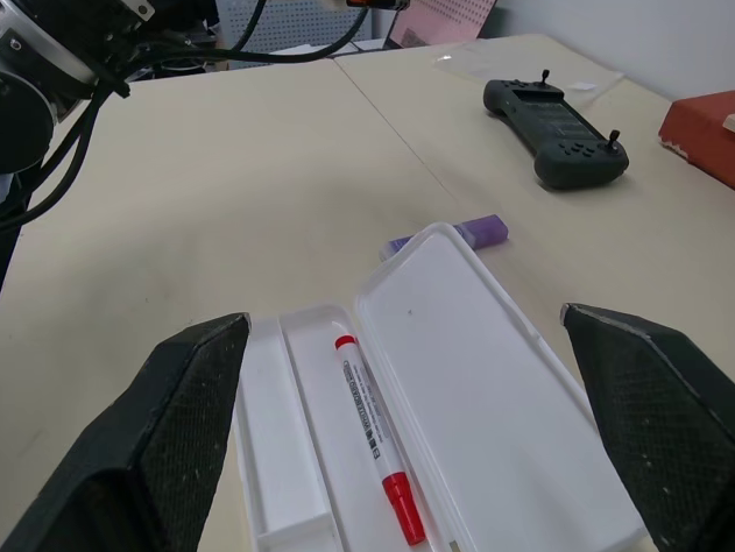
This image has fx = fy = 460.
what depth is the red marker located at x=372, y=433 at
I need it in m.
0.268 metres from the camera.

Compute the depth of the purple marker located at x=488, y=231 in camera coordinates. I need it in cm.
Its depth is about 39.1 centimetres.

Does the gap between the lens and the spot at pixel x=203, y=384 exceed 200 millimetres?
Nope.

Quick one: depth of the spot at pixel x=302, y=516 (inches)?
Estimated at 9.4 inches.

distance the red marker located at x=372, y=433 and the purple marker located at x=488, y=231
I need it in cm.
20.6 centimetres

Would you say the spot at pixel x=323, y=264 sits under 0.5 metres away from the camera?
Yep.

